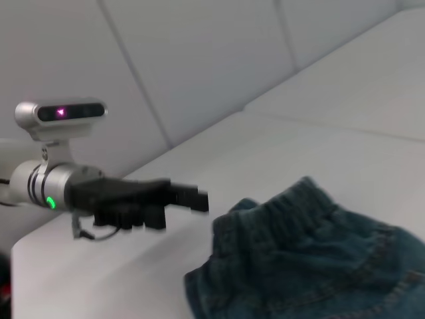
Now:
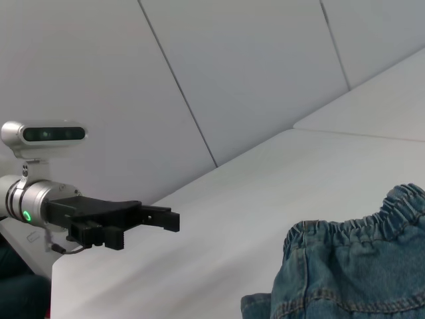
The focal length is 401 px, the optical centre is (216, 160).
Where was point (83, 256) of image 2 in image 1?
[43, 236]
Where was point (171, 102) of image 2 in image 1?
[125, 85]
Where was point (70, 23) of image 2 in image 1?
[20, 8]
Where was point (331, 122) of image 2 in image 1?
[277, 105]
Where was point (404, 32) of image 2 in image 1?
[348, 17]
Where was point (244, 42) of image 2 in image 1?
[195, 27]
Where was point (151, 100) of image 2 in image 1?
[105, 83]
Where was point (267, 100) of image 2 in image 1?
[219, 83]
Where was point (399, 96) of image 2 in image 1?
[338, 82]
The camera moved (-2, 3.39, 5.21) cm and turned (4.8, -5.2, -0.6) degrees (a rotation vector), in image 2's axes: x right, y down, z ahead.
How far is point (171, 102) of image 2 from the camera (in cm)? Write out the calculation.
Same point in image 1: (125, 85)
Lens distortion: small
Corrected for the turn = (125, 85) rotated by (-4.8, 5.2, 0.6) degrees = (164, 120)
Parallax in y = 120 - 102 = 18 px
Pixels from centre = 120 - 160 = -40 px
Depth = (focal length × move down - pixels from centre × move ahead) / parallax = (401 × 3.39 - (-40) × 5.21) / 18 = (1359.39 - (-208.4)) / 18 = 1567.79 / 18 = 87.1 cm
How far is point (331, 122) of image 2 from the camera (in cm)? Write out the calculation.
Same point in image 1: (277, 105)
Lens distortion: small
Corrected for the turn = (277, 105) rotated by (-4.8, 5.2, 0.6) degrees = (315, 139)
Parallax in y = 139 - 122 = 17 px
Pixels from centre = 139 - 160 = -21 px
Depth = (focal length × move down - pixels from centre × move ahead) / parallax = (401 × 3.39 - (-21) × 5.21) / 17 = (1359.39 - (-109.41)) / 17 = 1468.8 / 17 = 86.4 cm
